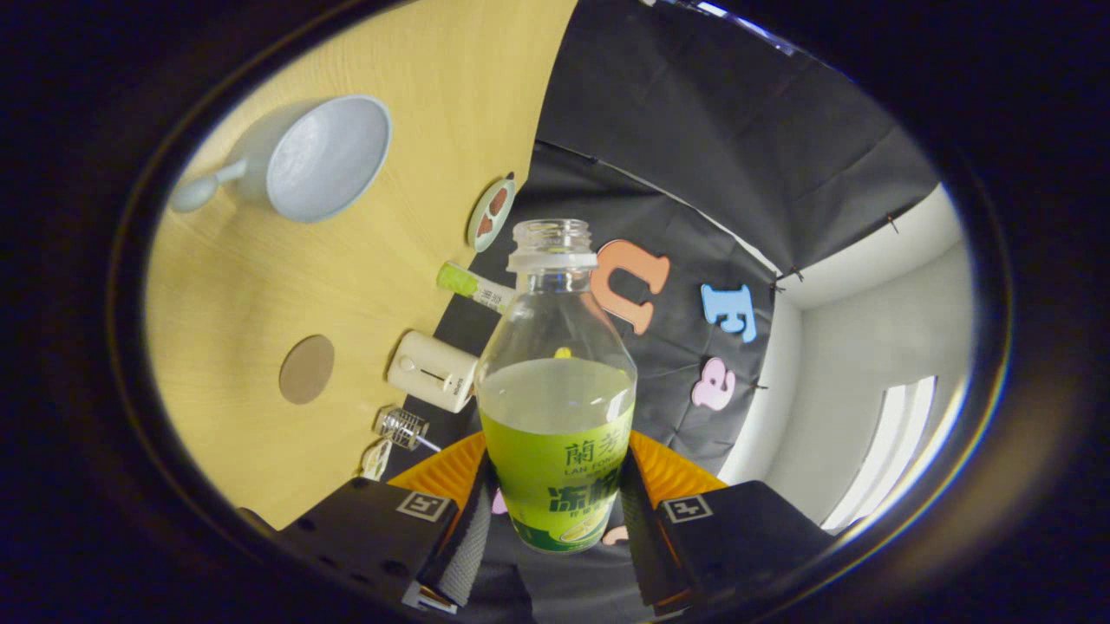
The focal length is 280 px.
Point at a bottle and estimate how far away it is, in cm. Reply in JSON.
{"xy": [557, 369], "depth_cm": 9.1}
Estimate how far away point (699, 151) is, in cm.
72.2
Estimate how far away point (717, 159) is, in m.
0.72
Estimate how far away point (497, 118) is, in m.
0.41
